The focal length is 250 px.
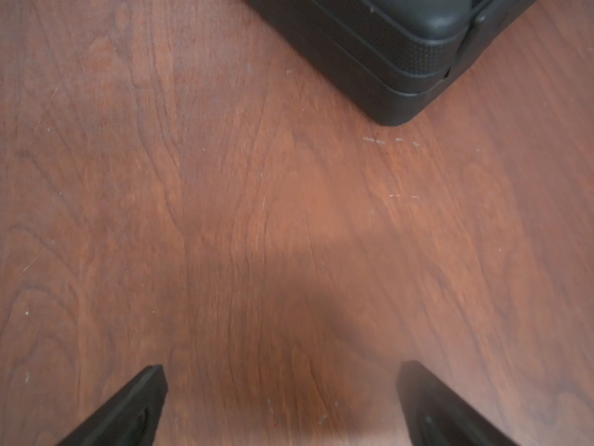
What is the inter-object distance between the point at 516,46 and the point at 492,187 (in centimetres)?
9.8

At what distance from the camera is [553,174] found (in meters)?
0.151

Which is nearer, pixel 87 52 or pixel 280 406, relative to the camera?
pixel 280 406

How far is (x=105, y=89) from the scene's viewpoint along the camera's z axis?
0.589ft

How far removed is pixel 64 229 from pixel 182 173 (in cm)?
8.4

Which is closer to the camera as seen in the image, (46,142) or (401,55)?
(401,55)

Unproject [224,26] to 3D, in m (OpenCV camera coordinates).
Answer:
(-0.055, -0.138, 0.187)

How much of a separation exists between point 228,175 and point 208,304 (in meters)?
0.074

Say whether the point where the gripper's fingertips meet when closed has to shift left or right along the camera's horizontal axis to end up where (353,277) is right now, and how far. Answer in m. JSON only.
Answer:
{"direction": "right", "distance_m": 0.035}

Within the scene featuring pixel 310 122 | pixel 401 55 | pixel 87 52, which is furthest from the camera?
pixel 87 52

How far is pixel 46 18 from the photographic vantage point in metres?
0.202

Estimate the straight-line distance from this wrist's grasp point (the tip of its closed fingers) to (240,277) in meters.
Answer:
0.059

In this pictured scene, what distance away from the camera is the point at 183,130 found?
16.7 cm

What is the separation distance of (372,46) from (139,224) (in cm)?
15.9

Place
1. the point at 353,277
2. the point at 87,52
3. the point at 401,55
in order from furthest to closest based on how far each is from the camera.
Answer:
the point at 87,52 > the point at 353,277 > the point at 401,55

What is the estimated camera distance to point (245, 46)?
181 mm

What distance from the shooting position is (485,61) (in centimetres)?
17.1

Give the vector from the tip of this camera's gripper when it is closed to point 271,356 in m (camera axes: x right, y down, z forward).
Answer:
(-0.009, 0.015, 0.036)

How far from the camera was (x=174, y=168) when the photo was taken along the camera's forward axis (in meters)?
0.161

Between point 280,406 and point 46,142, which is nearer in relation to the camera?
point 280,406

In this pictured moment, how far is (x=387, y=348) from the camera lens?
130 millimetres

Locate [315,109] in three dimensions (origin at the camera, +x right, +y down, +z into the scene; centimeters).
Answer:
(1.2, -7.0, 16.6)

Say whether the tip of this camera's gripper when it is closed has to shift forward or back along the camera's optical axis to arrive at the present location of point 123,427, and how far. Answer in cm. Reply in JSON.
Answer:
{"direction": "back", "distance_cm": 2.8}

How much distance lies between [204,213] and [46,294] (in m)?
0.106

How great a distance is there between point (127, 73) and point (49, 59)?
2.86 inches

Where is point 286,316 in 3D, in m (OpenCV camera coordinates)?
(-0.006, 0.048, 0.135)

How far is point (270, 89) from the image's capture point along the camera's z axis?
6.76 inches
